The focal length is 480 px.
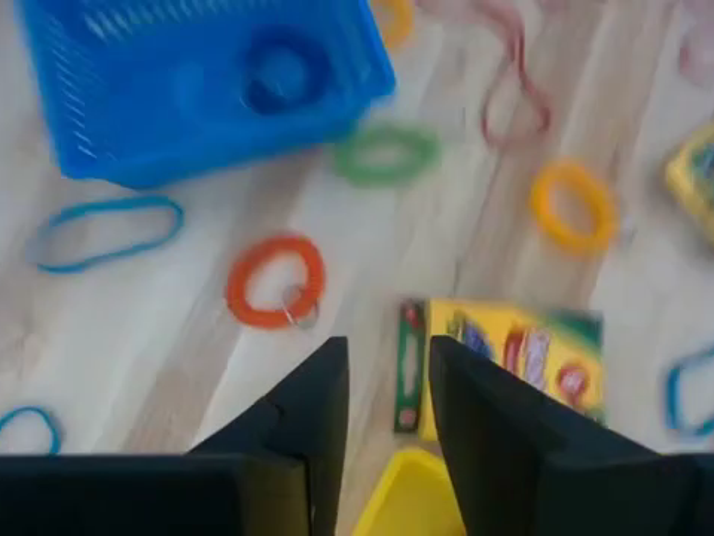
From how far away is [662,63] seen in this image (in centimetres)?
31.0

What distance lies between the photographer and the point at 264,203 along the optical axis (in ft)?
0.867

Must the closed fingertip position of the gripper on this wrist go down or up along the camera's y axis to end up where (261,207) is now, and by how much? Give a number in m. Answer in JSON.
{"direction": "up", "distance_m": 0.053}

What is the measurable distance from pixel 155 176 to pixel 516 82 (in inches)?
8.54

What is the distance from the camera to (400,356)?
252mm

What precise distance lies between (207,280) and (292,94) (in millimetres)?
116

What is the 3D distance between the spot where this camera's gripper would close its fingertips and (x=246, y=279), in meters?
0.160

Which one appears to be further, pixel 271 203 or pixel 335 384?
pixel 271 203

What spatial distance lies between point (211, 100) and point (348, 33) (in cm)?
8.6

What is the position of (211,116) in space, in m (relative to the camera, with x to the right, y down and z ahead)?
(-0.081, -0.085, 0.269)

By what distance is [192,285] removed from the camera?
0.252 metres

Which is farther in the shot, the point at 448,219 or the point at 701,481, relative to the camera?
the point at 448,219

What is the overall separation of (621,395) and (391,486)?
150mm

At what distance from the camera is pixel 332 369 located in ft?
0.278

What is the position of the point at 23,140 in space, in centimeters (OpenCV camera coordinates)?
(-18.1, -6.9, 25.6)

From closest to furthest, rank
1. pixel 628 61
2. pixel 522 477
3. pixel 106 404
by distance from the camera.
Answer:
1. pixel 522 477
2. pixel 106 404
3. pixel 628 61

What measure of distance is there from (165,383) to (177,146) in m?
0.118

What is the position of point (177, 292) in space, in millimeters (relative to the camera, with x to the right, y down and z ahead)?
(-94, 13, 250)

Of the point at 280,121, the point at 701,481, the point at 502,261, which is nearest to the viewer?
the point at 701,481

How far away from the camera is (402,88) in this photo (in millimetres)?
286

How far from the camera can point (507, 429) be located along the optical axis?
0.219 feet

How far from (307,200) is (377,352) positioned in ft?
0.299

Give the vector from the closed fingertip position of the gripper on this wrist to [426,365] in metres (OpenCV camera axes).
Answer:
(0.027, 0.031, 0.142)

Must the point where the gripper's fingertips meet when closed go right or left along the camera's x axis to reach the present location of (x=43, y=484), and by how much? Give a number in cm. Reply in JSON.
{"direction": "left", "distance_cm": 3.1}

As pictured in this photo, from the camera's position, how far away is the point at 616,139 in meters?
0.296

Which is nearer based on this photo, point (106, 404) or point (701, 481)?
point (701, 481)

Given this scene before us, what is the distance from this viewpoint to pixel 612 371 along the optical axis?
26.8 centimetres
